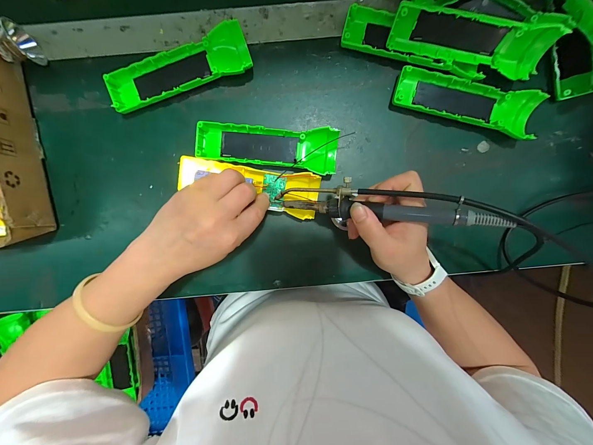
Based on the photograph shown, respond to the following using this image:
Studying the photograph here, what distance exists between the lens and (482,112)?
30.1 cm

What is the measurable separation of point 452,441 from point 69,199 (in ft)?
1.475

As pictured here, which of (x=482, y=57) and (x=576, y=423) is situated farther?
(x=482, y=57)

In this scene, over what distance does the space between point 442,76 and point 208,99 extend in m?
0.273

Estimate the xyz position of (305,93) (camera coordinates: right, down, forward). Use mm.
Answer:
(11, -156, 304)

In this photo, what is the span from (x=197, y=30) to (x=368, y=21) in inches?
7.83

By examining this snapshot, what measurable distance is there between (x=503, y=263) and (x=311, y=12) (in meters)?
0.385

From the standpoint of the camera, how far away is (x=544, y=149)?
1.011 ft

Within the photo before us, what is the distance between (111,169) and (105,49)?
0.138m

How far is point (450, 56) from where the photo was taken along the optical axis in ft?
0.936

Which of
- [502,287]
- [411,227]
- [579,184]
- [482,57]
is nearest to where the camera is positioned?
[411,227]

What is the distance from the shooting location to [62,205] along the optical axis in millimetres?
312

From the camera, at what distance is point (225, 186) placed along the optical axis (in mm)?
220

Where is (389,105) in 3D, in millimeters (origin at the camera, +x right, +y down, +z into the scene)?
(112, -142, 305)

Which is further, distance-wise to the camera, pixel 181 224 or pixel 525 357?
pixel 525 357

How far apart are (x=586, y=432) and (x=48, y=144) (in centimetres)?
62.3

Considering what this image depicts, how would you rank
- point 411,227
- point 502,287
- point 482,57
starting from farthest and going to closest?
point 502,287, point 482,57, point 411,227

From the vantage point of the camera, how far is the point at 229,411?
0.572ft

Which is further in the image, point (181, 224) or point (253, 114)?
point (253, 114)

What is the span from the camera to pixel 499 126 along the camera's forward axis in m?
0.286

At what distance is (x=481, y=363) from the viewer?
282 mm

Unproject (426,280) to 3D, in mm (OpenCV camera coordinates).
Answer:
(138, 62, 267)

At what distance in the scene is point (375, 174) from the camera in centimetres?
31.2
